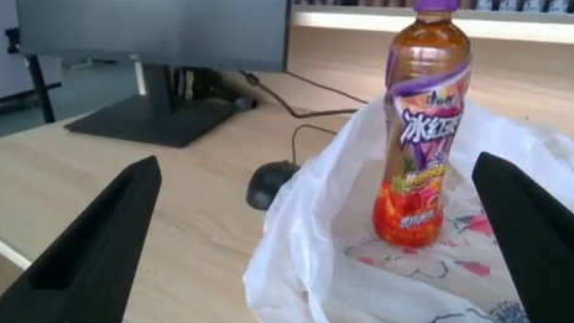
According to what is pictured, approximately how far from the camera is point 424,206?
356 mm

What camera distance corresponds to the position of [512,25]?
44.7 centimetres

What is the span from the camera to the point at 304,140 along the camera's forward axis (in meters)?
0.618

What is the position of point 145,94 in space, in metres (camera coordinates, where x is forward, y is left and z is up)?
(0.801, 0.274, 0.128)

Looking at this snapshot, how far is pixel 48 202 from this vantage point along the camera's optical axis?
482 millimetres

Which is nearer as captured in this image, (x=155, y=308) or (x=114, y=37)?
(x=155, y=308)

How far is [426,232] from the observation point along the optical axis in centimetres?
36.4

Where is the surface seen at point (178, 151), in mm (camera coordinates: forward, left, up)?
(593, 156, 13)

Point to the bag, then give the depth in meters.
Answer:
(304,270), 0.294 meters

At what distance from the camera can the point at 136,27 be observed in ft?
2.069

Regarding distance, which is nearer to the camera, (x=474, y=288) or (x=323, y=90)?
(x=474, y=288)

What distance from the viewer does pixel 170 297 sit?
33.3cm

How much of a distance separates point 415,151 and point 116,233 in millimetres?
284

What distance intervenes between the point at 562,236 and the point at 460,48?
25.2 cm

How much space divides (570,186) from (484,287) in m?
0.134

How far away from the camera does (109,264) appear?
0.086 meters

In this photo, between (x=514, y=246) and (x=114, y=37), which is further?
(x=114, y=37)
